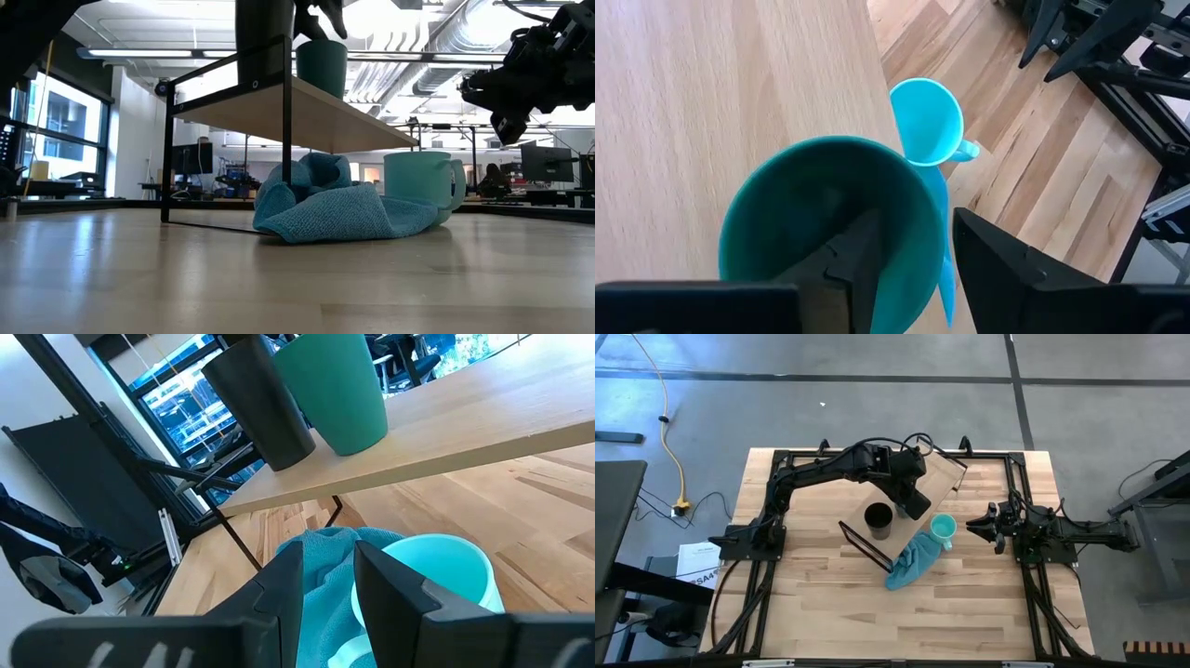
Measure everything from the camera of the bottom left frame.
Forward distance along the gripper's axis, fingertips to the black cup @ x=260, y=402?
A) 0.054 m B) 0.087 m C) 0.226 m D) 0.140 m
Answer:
C) 0.226 m
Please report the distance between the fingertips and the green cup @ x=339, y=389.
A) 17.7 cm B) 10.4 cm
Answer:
A) 17.7 cm
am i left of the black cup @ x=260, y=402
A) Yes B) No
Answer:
B) No
